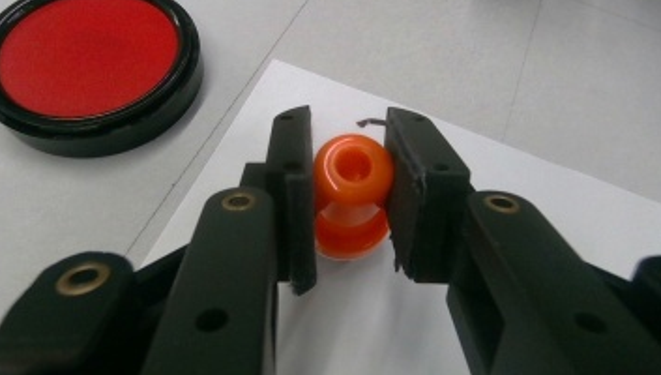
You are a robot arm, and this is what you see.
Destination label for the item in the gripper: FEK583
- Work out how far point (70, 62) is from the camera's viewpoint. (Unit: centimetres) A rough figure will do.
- 13 cm
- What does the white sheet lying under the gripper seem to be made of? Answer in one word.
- Paper
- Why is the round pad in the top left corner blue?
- The round pad in the top left corner is actually red, not blue.
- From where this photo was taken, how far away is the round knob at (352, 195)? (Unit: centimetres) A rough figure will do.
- 9 cm
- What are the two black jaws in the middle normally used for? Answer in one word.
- Gripping
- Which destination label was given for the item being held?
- The destination label given for the held item is FEK583.
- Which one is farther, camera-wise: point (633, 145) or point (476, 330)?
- point (633, 145)
